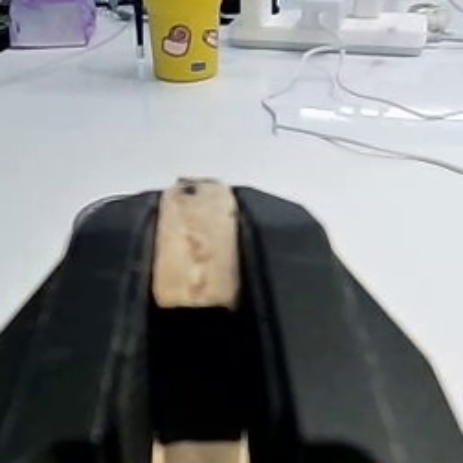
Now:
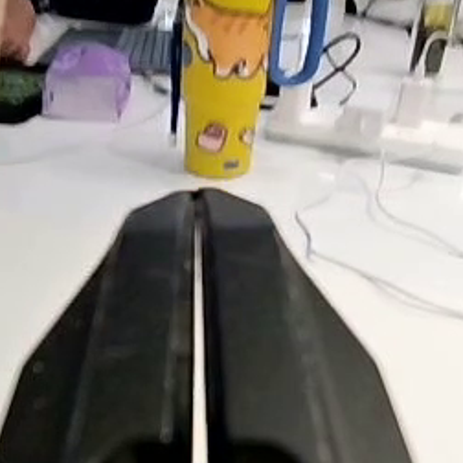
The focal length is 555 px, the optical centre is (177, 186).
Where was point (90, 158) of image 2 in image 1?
[63, 78]
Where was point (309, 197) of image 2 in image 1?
[274, 88]
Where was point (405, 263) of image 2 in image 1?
[363, 126]
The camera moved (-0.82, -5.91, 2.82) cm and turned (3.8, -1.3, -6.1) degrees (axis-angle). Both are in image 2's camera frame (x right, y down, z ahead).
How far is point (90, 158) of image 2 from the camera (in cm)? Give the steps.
Match in image 1: (63, 78)
Lens distortion: small
With the camera's turn undone = (63, 78) rotated by (-3.8, 1.3, 6.1) degrees = (87, 105)
Disparity in y = 105 - 158 = -53 px
Pixels from centre = 105 - 186 = -81 px
Depth = (focal length * move down - pixels from centre * move ahead) / disparity = (555 * (-5.91) - (-81) * 2.82) / (-53) = (-3280.05 - (-228.42)) / (-53) = -3051.63 / (-53) = 57.6 cm
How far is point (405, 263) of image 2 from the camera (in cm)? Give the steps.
Match in image 1: (363, 126)
Lens distortion: small
With the camera's turn undone = (363, 126) rotated by (-3.8, 1.3, 6.1) degrees = (380, 183)
Disparity in y = 183 - 263 = -80 px
Pixels from centre = 183 - 186 = -3 px
Depth = (focal length * move down - pixels from centre * move ahead) / disparity = (555 * (-5.91) - (-3) * 2.82) / (-80) = (-3280.05 - (-8.46)) / (-80) = -3271.59 / (-80) = 40.9 cm
